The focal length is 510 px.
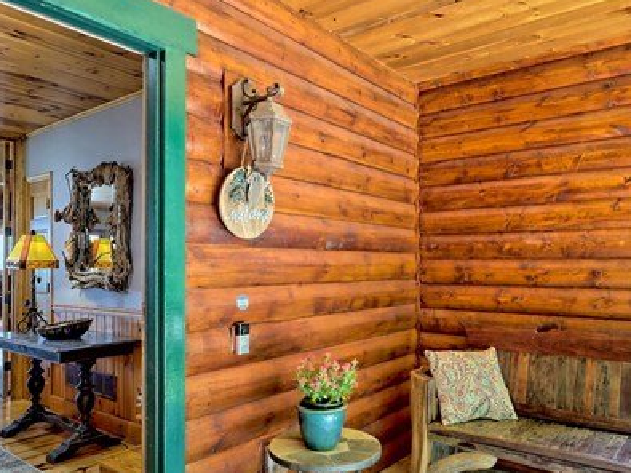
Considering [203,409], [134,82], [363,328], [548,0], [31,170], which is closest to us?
[203,409]

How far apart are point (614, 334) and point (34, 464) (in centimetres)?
386

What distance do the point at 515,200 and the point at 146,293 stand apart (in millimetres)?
2411

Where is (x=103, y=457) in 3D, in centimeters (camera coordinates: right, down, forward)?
(-151, 158, 365)

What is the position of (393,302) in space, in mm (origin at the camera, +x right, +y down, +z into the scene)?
(550, 465, 3503)

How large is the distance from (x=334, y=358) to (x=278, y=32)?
1.78m

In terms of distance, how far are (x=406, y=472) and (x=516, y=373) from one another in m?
0.98

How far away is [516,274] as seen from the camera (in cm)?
331

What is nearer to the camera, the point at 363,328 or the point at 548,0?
the point at 548,0

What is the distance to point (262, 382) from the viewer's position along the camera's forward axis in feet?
8.12

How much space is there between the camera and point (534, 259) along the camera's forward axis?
10.7ft

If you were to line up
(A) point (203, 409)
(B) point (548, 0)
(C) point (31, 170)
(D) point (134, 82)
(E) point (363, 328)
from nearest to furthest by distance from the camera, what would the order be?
(A) point (203, 409), (B) point (548, 0), (E) point (363, 328), (D) point (134, 82), (C) point (31, 170)

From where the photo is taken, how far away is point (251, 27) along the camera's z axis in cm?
255

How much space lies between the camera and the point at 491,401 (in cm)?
289

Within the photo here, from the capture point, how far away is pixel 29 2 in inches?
70.9

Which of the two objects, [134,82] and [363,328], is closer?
[363,328]

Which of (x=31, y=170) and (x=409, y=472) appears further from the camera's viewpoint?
(x=31, y=170)

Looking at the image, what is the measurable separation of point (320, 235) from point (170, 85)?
3.70ft

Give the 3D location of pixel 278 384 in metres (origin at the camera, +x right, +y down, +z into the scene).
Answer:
(-0.18, 0.75, 2.56)

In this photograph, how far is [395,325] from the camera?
11.5ft

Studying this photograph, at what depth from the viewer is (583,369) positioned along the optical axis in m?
2.86

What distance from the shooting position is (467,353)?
3068mm

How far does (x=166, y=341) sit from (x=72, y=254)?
9.51 ft
